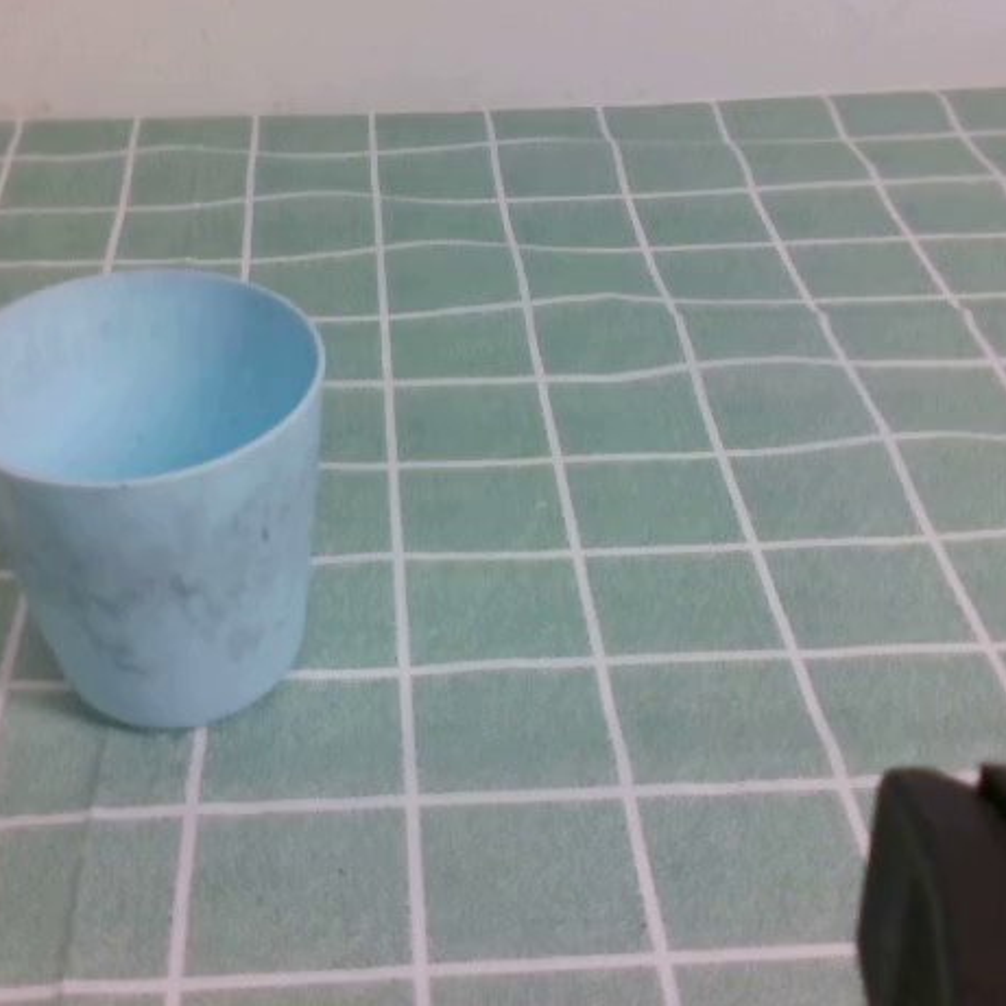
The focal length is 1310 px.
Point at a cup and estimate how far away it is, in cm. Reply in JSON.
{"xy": [147, 494], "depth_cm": 25.6}
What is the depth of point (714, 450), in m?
0.41
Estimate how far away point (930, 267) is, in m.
0.49
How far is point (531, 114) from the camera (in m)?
0.59
